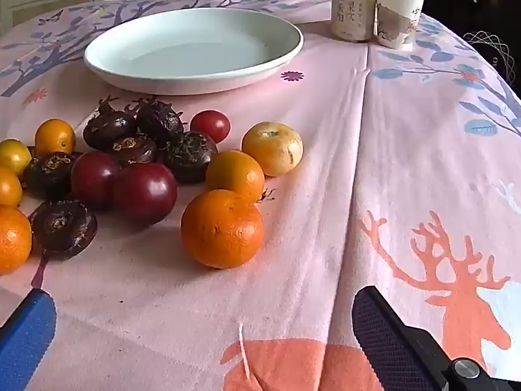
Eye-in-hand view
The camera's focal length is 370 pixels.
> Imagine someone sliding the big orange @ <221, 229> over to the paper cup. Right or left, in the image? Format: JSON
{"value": "right"}
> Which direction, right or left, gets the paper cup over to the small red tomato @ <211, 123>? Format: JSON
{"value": "left"}
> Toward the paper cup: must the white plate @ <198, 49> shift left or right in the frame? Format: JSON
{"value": "right"}
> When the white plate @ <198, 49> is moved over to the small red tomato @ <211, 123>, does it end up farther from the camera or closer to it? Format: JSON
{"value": "closer"}
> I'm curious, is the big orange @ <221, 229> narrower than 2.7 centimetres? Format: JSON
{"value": false}
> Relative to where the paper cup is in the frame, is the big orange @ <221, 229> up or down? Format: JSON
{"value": "down"}
